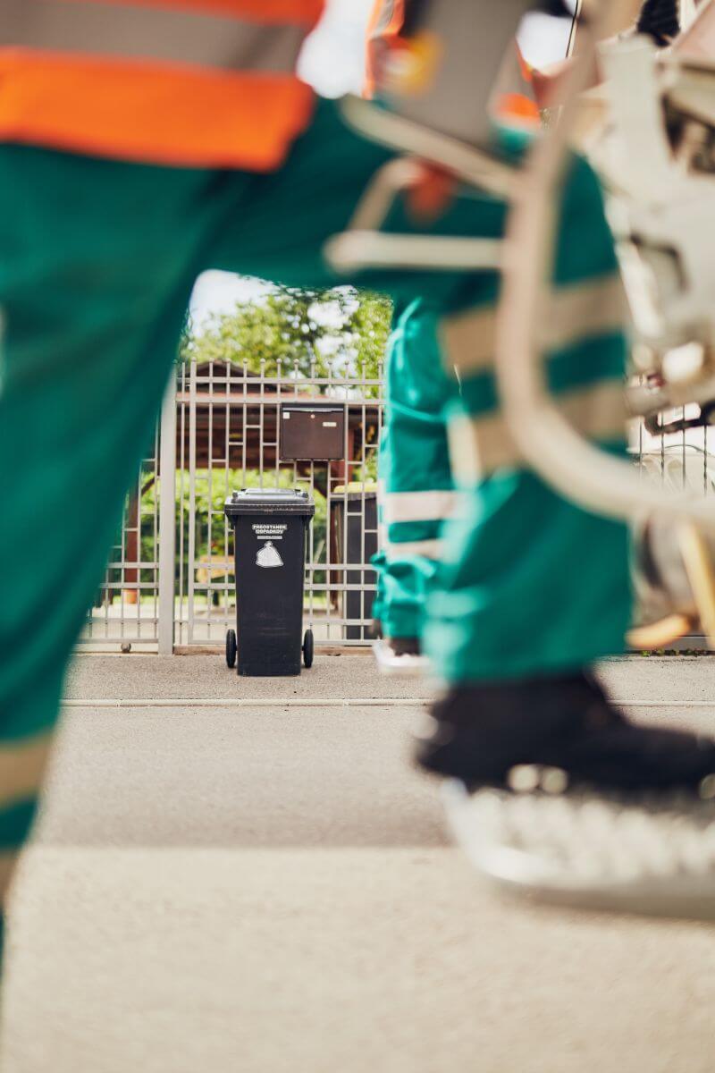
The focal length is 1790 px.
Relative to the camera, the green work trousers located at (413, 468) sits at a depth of 444 centimetres.
